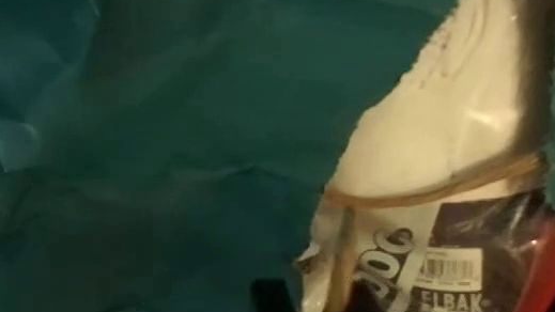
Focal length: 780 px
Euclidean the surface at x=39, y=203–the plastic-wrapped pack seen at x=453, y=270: 14.7 centimetres
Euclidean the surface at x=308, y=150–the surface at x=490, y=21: 6.4 centimetres
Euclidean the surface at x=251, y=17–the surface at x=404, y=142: 7.7 centimetres
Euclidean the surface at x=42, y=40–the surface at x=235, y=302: 10.5 centimetres
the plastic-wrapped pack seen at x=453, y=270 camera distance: 28.4 centimetres
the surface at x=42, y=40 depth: 21.8 centimetres
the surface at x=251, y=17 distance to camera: 21.0 centimetres
